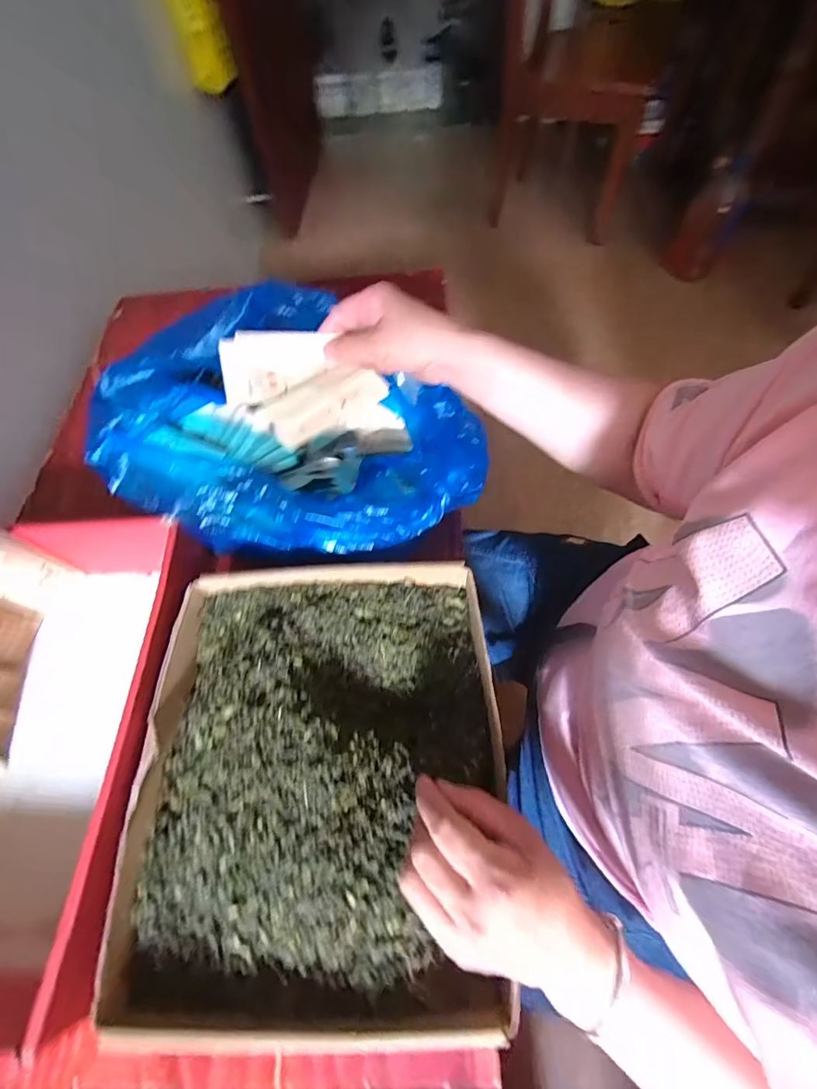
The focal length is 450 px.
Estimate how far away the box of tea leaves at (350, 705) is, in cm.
37.9
